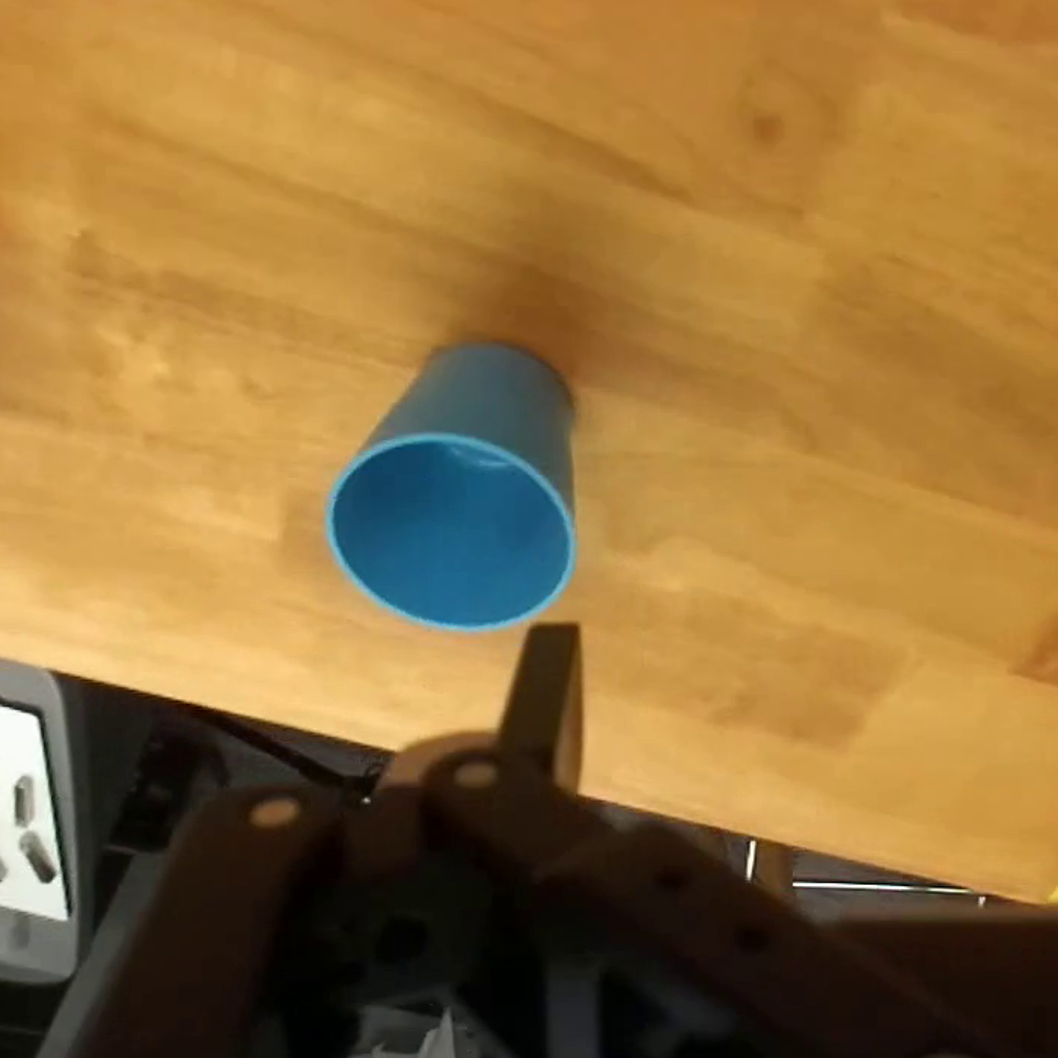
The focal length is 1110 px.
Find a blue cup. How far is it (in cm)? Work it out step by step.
Location: (452, 507)
Endpoints: (451, 347), (451, 629)
Apparent span = 629 - 347 = 282 px
Real span ≈ 9.9 cm
Distance = focal length * real span / apparent span = 1110 * 9.9 / 282 = 39.0 cm
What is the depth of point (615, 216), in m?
0.369
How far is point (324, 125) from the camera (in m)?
0.353
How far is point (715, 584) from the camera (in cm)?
46.5
